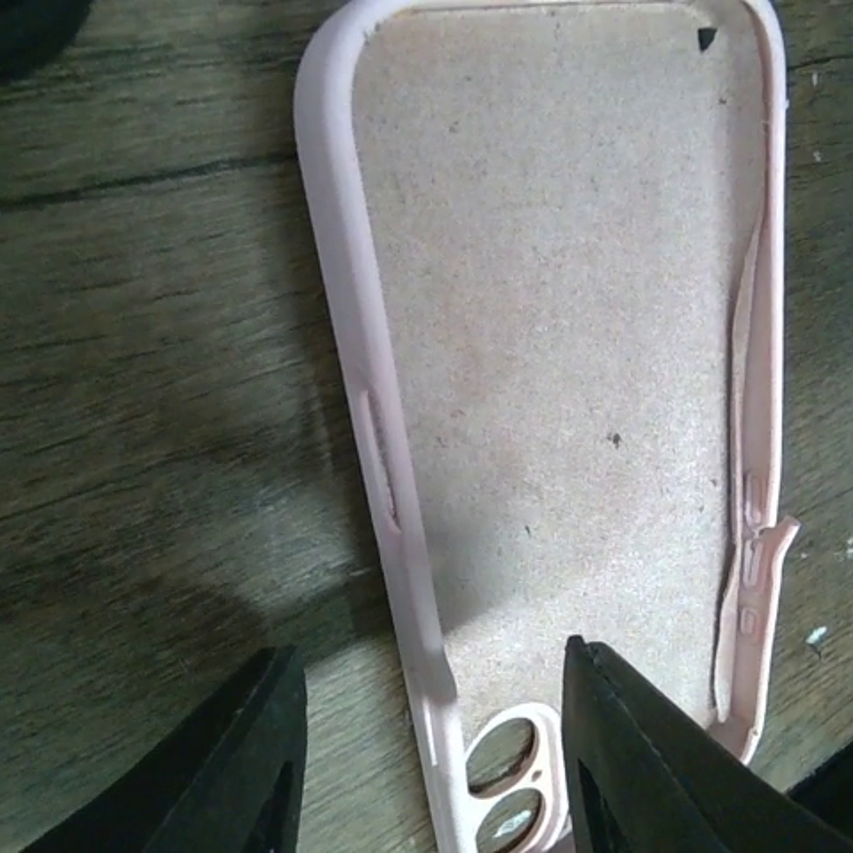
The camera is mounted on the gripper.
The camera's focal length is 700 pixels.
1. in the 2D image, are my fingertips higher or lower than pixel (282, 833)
higher
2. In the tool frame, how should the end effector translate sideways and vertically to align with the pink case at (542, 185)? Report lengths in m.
right 0.015 meters / up 0.062 meters
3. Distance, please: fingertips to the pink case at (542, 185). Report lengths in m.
approx. 0.071 meters
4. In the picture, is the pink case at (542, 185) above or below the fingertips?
above
